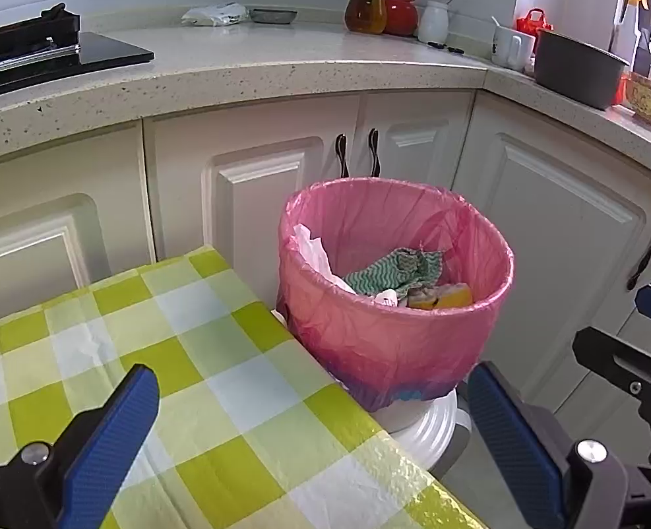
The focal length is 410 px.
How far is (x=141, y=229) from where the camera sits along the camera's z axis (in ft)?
1.347

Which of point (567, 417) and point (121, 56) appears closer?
point (121, 56)

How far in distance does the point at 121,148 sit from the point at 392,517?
387 millimetres

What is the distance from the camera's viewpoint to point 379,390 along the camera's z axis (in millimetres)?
347

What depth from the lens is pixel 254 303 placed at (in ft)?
1.278

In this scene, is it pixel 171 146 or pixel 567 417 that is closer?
pixel 171 146

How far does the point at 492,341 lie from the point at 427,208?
50.8 centimetres

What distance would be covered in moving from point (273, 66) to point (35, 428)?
39.4 centimetres

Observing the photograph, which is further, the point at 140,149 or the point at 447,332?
the point at 140,149

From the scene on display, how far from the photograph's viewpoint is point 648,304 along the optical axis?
19.3 cm

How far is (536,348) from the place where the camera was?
0.760 m

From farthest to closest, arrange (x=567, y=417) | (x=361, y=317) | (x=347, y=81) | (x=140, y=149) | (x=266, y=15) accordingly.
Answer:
(x=266, y=15), (x=567, y=417), (x=347, y=81), (x=140, y=149), (x=361, y=317)

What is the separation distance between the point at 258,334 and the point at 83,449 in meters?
0.286

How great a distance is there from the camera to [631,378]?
12.2 cm

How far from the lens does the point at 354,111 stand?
1.715 ft

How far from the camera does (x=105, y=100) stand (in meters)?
0.283

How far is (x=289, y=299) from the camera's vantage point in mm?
369

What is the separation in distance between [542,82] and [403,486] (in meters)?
0.672

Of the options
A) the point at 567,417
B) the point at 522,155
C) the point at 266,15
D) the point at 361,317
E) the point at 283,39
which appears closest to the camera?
the point at 361,317

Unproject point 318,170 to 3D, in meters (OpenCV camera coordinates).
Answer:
(-0.009, -0.128, 0.545)

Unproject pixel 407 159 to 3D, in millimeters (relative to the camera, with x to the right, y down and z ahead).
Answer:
(139, -177, 666)

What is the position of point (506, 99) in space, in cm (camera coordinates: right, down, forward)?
(32.8, -29.5, 63.8)

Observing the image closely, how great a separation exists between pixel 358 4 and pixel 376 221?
59.5 cm
